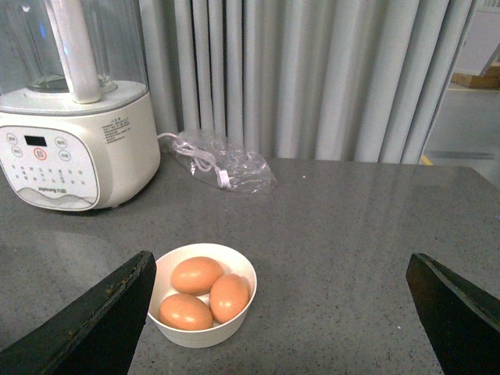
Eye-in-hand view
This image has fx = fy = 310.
Required end-effector translation to the neighbour egg near x=183, y=312 (cm)?
Answer: left: 7.3; down: 18.0; forward: 12.4
Which way to the white appliance from the tool tip, left or right?
Answer: left
How far ahead of the fingertips is the white appliance, measured along the gripper's pointing direction (cm)? Digits only.
Answer: 31.7
